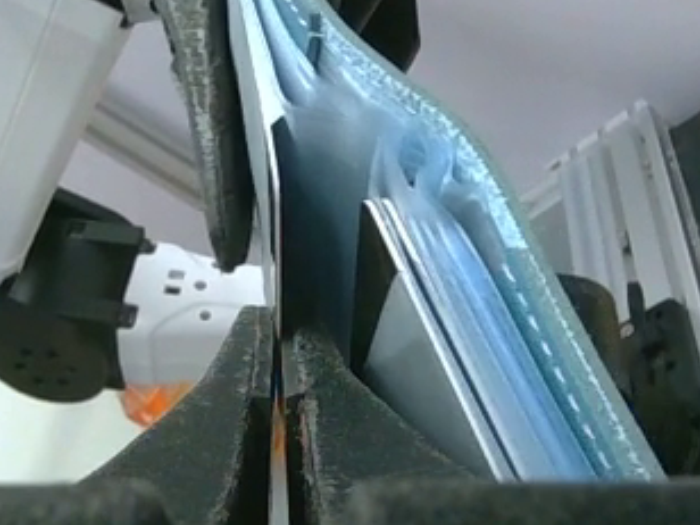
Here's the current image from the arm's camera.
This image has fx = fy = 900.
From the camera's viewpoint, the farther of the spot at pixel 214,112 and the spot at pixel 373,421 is the spot at pixel 214,112.
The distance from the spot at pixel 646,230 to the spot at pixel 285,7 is 21.9 inches.
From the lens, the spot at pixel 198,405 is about 3.9 inches away.
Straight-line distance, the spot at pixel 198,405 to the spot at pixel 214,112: 3.2 inches.
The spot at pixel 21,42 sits 13.1 inches from the camera.
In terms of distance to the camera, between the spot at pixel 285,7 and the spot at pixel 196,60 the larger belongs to the spot at pixel 196,60.
